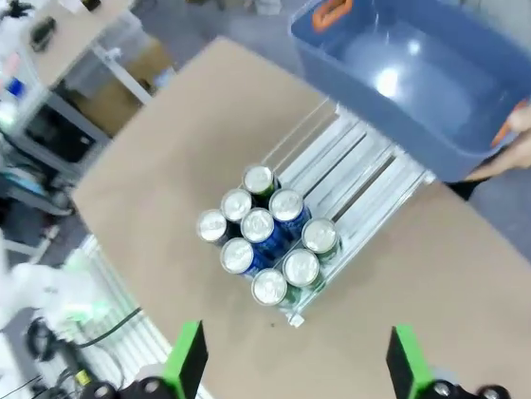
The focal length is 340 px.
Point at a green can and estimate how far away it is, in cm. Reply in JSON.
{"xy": [321, 240], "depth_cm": 48.2}
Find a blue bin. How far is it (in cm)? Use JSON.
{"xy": [416, 66], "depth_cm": 42.6}
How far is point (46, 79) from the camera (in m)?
1.19
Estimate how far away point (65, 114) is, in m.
1.40
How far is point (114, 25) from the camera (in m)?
1.38
